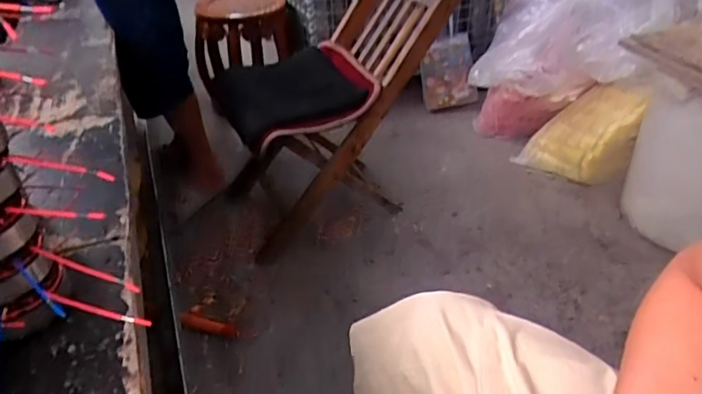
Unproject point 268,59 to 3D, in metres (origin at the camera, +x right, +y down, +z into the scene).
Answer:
(-0.281, -0.469, 1.824)

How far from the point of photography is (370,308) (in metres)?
1.193

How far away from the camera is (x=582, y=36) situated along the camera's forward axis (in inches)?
57.56

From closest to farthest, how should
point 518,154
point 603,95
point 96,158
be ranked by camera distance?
point 96,158 < point 603,95 < point 518,154

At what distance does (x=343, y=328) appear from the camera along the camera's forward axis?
113.8cm

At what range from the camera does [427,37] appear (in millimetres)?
1172

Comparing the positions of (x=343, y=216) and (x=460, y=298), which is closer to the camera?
(x=460, y=298)

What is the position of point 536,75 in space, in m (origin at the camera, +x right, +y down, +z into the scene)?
(0.509, -0.333, 1.472)

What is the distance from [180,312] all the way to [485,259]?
0.730 meters

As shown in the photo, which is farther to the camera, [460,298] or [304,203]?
[304,203]

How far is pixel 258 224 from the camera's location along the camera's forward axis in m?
1.526

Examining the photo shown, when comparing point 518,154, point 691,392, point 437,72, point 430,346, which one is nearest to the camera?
point 691,392

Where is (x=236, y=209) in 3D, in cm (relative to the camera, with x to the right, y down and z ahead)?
(-31.9, 3.5, 148.7)

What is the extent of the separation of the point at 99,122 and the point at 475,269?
0.873 metres

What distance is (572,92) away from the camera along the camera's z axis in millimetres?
1514

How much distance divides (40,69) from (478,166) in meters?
1.166

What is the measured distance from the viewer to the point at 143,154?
4.758 feet

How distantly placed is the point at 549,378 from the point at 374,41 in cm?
95.1

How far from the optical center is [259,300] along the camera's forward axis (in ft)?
4.076

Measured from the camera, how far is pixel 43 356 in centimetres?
46.0

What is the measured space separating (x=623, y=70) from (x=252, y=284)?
3.488 ft

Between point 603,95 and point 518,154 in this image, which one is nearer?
point 603,95

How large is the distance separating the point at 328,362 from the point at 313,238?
0.343 m
